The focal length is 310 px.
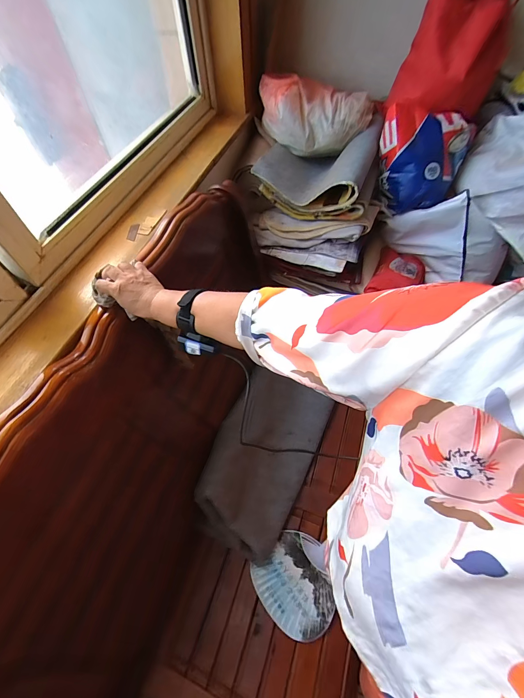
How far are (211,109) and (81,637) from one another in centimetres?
135.7

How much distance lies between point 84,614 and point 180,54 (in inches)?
53.92

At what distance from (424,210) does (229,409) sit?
0.788m

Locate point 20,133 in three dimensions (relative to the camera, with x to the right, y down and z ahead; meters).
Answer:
(-1.080, -0.961, 1.346)

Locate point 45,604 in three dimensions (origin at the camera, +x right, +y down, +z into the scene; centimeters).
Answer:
(-36.8, 43.2, 50.8)

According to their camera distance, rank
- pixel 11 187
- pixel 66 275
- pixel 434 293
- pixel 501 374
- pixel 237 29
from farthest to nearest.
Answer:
pixel 11 187
pixel 237 29
pixel 66 275
pixel 434 293
pixel 501 374

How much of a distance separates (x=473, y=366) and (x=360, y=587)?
22.2 cm

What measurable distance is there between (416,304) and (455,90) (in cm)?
91.9

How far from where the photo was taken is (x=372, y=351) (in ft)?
0.857

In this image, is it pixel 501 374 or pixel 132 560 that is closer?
pixel 501 374

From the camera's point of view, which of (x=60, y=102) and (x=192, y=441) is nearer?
(x=192, y=441)

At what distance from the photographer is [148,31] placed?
37.15 inches

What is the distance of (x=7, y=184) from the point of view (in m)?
1.494

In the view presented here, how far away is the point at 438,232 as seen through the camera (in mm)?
901

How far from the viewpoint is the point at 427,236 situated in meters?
0.923

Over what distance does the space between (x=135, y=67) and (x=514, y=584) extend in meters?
1.570

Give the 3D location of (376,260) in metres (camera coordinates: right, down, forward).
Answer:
(0.406, -0.315, 1.117)

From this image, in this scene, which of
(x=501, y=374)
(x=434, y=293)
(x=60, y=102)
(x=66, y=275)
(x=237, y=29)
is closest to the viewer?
(x=501, y=374)

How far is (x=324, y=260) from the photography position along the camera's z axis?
37.52 inches

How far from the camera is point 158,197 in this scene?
755 mm

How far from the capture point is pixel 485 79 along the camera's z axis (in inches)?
32.74

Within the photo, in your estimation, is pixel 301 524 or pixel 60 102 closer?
pixel 301 524

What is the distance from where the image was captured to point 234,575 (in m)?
0.803
